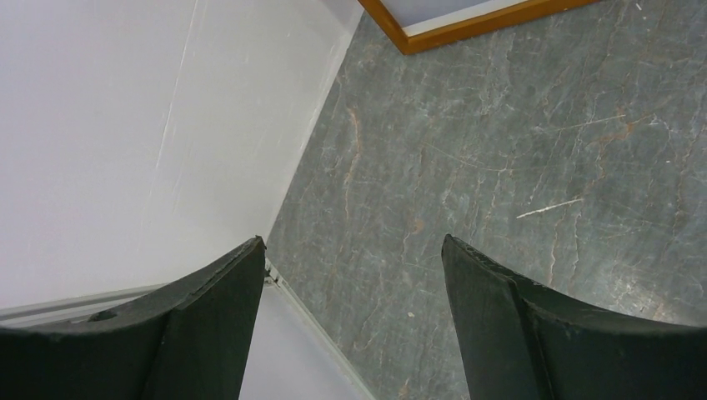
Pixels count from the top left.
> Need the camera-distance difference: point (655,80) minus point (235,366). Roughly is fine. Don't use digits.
Twenty-two centimetres.
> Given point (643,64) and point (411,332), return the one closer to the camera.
Point (643,64).
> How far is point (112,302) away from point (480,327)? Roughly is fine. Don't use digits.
Sixty-two centimetres.
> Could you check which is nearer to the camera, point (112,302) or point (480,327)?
Point (480,327).
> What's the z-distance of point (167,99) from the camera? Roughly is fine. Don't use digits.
Forty-seven centimetres.
